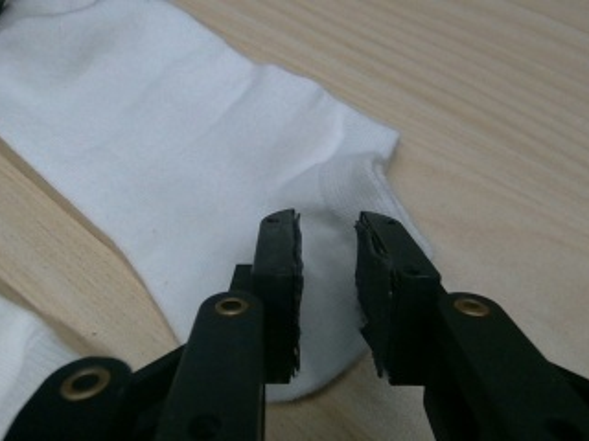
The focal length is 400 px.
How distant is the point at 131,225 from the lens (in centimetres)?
11.9

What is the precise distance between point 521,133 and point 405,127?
0.041 metres

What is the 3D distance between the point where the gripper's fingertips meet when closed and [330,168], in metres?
0.021

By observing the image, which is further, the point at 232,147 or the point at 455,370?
the point at 232,147

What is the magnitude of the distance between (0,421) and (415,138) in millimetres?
141

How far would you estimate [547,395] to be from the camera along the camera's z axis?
51 mm

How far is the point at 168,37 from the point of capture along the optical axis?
0.508ft

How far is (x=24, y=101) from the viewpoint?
0.465 feet

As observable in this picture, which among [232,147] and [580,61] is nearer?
[232,147]

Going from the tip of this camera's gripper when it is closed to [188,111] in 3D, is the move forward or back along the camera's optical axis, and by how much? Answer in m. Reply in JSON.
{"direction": "forward", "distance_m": 0.020}

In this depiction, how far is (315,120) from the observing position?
5.04 inches

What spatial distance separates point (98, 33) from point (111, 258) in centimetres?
9.3

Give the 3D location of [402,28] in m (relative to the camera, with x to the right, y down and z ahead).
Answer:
(0.044, -0.080, 0.165)

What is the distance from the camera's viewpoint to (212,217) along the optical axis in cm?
10.6

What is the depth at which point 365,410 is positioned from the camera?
10.0 centimetres

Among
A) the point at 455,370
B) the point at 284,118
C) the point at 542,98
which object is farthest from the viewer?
the point at 542,98

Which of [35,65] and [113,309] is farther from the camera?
[35,65]

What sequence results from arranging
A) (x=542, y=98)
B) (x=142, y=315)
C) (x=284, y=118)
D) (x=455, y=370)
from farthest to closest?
1. (x=542, y=98)
2. (x=284, y=118)
3. (x=142, y=315)
4. (x=455, y=370)

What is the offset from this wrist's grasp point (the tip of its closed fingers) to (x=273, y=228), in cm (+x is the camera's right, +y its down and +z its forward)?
(-1.3, -0.5, -2.4)

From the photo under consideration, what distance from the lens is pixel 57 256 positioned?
0.380ft

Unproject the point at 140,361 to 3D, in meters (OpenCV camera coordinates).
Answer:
(-0.040, 0.037, 0.104)

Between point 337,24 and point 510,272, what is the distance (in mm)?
117

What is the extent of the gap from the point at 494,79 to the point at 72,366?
163mm

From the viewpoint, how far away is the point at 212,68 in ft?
0.492

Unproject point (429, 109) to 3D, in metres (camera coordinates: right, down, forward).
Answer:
(0.049, -0.041, 0.146)

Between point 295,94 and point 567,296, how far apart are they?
0.103 meters

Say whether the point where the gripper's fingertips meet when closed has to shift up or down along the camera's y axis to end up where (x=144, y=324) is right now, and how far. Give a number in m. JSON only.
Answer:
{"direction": "down", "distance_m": 0.022}
